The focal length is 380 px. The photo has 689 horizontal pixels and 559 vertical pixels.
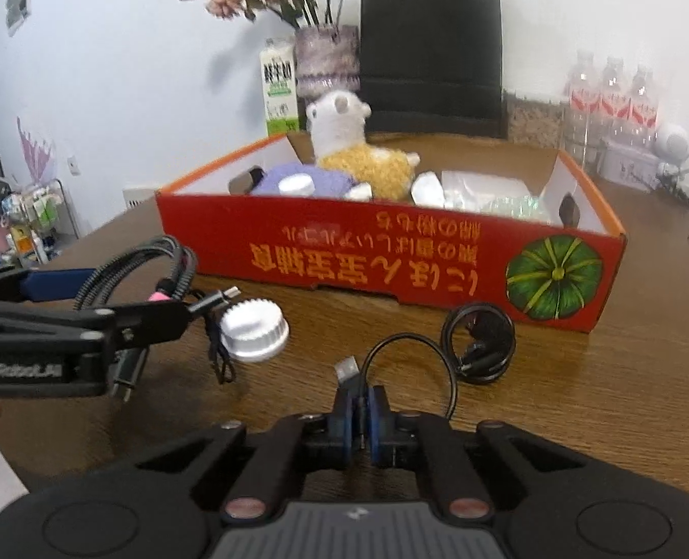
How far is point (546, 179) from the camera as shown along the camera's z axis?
0.368m

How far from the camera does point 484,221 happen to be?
0.195m

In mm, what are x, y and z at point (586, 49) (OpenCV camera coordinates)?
(446, -449, 510)

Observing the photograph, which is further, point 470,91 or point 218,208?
point 470,91

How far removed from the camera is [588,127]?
51.4 cm

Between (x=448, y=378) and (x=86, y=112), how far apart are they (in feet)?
5.230

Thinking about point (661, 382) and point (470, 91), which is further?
point (470, 91)

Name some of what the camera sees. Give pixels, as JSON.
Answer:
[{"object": "thin cable", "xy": [409, 362]}]

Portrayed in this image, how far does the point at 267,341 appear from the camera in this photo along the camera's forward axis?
214 millimetres

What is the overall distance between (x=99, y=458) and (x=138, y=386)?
0.054 metres

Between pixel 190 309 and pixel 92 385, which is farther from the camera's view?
pixel 190 309

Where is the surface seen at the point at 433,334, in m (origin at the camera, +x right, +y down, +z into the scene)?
(0.053, 0.033, 0.222)

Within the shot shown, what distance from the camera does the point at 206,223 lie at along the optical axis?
26.5cm

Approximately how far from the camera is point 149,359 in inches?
8.66

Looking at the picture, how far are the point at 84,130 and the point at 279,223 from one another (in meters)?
1.489

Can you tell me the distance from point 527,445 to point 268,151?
1.339 ft

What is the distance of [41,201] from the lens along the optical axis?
1.220 metres

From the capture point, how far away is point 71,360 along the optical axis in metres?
0.090
